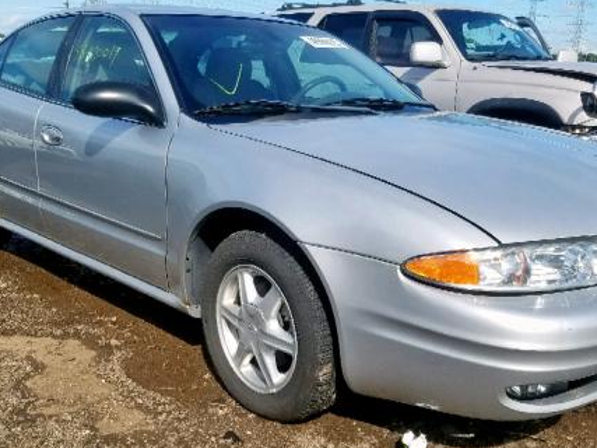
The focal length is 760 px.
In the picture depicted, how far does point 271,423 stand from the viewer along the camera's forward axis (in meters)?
2.85

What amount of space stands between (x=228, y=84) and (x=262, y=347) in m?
1.23

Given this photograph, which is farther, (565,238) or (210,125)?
(210,125)

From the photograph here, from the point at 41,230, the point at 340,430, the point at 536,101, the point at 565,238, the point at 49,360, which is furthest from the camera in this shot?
the point at 536,101

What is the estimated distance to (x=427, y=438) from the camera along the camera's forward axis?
109 inches

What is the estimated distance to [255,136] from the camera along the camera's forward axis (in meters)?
2.94

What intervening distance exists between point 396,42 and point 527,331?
527 cm

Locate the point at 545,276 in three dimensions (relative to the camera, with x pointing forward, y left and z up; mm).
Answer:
(2284, -747, -158)

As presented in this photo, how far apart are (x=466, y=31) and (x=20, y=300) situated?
15.0 ft

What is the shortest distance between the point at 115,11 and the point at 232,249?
5.32ft

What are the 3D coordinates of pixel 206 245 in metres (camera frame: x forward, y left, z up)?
(3.13, 0.37, -0.09)

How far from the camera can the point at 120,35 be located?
3.70 m

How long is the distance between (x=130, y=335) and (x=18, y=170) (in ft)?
3.84

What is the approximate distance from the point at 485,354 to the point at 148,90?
184cm

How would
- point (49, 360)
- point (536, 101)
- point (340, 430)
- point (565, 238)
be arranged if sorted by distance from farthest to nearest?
point (536, 101) > point (49, 360) > point (340, 430) > point (565, 238)

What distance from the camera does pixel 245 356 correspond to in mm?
2993

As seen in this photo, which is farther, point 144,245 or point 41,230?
point 41,230

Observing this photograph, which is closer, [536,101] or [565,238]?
[565,238]

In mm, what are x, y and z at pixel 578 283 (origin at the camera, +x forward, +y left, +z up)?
(2300, -851, -181)

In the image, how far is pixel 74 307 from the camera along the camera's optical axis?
4.10 meters

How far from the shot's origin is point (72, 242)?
12.7 ft

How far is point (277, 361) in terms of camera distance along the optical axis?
2.89 meters

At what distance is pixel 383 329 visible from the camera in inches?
94.8
